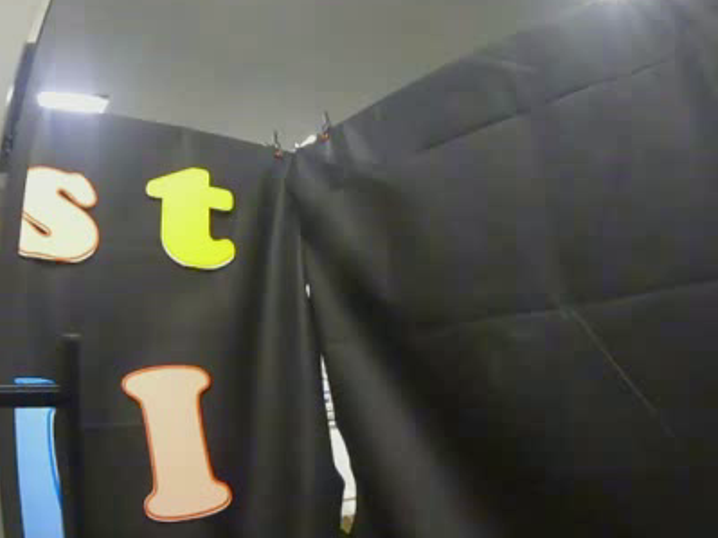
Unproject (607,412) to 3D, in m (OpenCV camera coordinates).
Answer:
(0.330, 0.194, 0.679)

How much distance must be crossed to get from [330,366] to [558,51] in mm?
793

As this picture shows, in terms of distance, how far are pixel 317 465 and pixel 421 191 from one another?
0.611 m

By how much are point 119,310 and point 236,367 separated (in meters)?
0.259

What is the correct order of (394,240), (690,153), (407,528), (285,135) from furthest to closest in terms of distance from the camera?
(285,135) > (394,240) > (407,528) > (690,153)

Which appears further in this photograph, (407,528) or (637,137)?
(407,528)

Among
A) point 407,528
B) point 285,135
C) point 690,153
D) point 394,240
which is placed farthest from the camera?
point 285,135

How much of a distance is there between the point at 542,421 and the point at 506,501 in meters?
0.151

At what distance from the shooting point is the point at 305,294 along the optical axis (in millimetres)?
1199

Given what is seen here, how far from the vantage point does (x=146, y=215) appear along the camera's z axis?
3.476 feet

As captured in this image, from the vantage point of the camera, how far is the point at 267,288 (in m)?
1.171

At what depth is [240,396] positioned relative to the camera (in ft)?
3.380

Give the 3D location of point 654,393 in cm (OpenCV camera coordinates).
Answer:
(37.6, 15.3, 64.0)

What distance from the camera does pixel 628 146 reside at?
73.5cm

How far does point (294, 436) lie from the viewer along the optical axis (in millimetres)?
1035

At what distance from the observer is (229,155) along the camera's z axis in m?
1.276

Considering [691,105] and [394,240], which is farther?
[394,240]

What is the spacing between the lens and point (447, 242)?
93.8cm

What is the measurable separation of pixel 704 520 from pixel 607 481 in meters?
0.150

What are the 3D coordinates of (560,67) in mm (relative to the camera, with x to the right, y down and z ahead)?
(326, -387, 844)

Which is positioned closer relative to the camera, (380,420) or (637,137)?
(637,137)

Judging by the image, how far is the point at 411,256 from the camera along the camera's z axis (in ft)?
3.251

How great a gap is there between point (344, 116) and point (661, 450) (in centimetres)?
113.0
